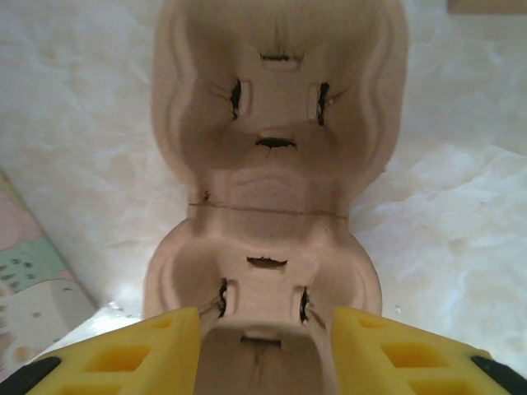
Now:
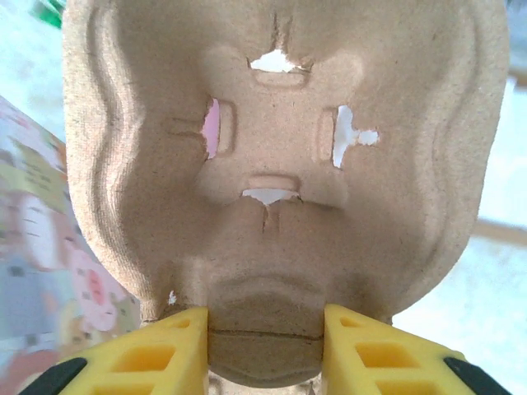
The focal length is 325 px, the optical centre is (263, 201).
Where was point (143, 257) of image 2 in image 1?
moved
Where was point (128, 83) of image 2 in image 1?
moved
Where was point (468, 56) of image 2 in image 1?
moved
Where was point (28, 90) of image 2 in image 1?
out of view
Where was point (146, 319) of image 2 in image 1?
moved
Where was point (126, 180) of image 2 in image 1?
moved
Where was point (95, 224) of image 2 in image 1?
moved
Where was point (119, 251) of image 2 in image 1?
moved
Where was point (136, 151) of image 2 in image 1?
moved
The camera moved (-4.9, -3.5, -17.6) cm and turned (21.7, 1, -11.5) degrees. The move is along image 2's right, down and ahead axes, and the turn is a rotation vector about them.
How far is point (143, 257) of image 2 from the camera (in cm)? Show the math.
Match in image 1: it moved, so can't triangulate
Depth ≈ 8.8 cm
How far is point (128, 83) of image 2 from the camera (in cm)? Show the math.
Match in image 1: it moved, so can't triangulate
Depth ≈ 7.7 cm
